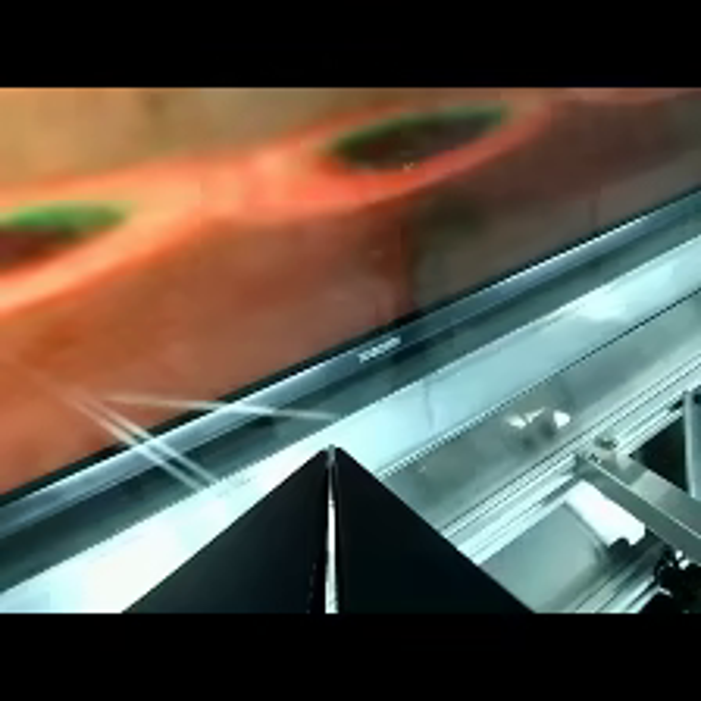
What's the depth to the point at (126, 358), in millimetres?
324mm, roughly.
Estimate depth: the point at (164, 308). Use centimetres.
About 33.1cm from the camera.
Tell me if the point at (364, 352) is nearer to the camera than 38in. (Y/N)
Y.
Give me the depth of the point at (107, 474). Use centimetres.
The depth is 32.3cm.
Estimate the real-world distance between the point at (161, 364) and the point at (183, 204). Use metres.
0.071m or so.
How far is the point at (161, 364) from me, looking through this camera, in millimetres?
334mm or so.
